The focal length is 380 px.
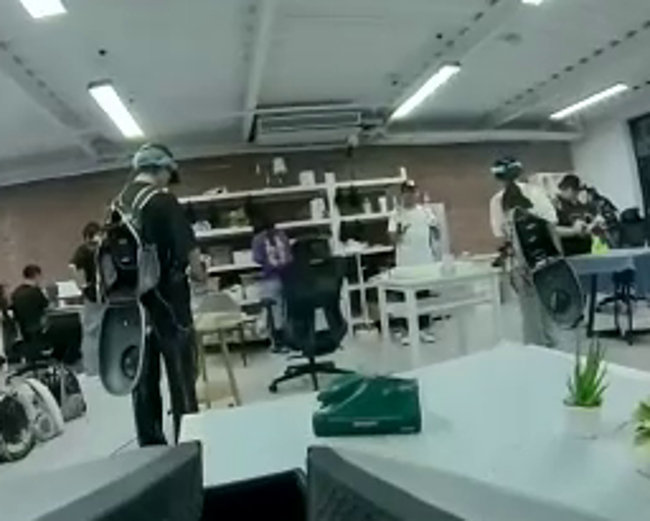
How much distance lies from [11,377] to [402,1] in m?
5.08

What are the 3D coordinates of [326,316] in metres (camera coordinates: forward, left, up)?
(2.750, -0.014, -0.399)

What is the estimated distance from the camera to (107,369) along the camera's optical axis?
147.8 cm

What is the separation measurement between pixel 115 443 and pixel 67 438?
15.25 inches

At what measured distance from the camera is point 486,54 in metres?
3.56

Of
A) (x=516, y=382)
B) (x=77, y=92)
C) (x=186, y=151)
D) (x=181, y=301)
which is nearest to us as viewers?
(x=516, y=382)

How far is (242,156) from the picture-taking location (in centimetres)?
445.1

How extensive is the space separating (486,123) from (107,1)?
448.1 centimetres

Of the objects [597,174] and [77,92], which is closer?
[77,92]

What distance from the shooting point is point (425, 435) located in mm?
529

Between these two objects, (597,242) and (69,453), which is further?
(597,242)

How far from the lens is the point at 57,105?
3.01 metres

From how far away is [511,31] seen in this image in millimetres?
3158

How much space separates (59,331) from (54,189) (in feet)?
5.95

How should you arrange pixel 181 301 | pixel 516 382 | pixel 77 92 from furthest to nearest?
pixel 77 92
pixel 181 301
pixel 516 382

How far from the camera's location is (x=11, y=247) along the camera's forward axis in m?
3.74

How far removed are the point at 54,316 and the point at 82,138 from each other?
6.743 ft

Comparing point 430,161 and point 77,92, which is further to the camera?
point 430,161

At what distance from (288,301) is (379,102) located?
302.1 centimetres

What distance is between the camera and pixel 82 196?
401.9 centimetres

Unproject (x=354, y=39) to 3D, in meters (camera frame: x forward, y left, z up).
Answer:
(3.118, -0.304, 1.910)

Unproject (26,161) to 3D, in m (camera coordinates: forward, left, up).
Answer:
(3.868, 3.712, 1.292)

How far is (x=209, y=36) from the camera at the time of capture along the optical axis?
8.821 ft
